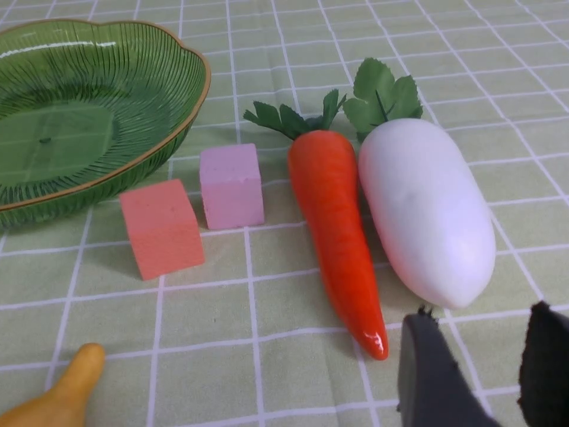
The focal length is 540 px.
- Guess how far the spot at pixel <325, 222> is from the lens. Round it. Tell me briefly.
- Estimated at 30 cm.
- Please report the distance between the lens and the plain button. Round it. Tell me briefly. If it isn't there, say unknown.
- unknown
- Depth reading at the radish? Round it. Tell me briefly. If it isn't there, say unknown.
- Somewhere near 28 cm.
